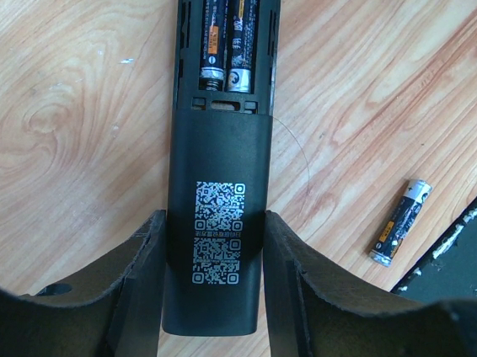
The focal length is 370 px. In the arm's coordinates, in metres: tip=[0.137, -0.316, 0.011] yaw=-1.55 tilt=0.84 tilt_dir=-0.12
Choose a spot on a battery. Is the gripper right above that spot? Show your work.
Battery: at (394, 232)
Going straight down, the gripper lands at: (215, 219)
Offset right in the image ≈ 0.082 m
Offset up in the image ≈ -0.008 m
Image right, in the arm's axes = (cos(yaw), sin(yaw)) = (cos(-1.55), sin(-1.55)) = (0.021, -1.000)
Image up, in the arm's axes = (-sin(yaw), cos(yaw)) = (1.000, 0.021)
Move = offset right × image right + offset up × image up = 0.082 × (0.021, -1.000) + (-0.008) × (1.000, 0.021) = (-0.006, -0.082) m
Goal = tip + move = (0.137, -0.316) + (-0.006, -0.082) = (0.131, -0.398) m
Length of the move = √((-0.006)² + (-0.082)²) = 0.082 m
Lined up (within 0.02 m)? 0.082 ≥ 0.02, so no
